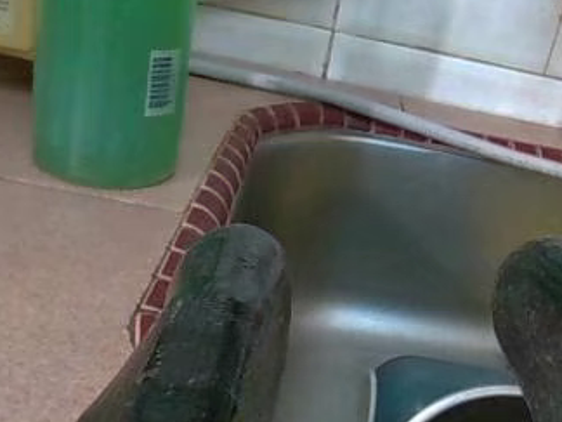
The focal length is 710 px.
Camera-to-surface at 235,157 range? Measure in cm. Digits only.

35.5

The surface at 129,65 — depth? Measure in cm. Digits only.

26.9

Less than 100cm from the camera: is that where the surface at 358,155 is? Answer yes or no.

yes

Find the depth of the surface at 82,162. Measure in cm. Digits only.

28.3

